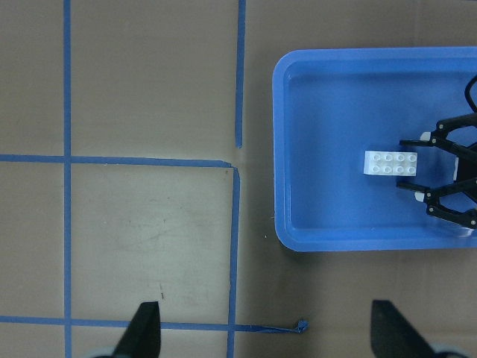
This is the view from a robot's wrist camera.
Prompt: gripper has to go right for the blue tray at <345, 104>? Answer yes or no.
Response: yes

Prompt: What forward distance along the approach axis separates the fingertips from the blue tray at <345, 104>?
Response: 34.0 cm

